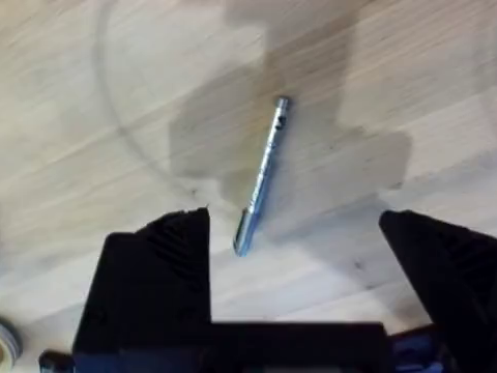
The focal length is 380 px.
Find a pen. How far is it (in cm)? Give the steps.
Location: (261, 174)
Opposite edges: (238, 255), (288, 96)
Span in pixels = sqrt((288 - 238)**2 + (255 - 96)**2) = 167 px
Actual span ~ 14.1 cm
Depth = focal length * actual span / span in pixels = 380 * 14.1 / 167 = 32.1 cm
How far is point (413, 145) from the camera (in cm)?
29.1
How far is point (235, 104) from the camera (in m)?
0.293
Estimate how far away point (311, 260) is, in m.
0.339
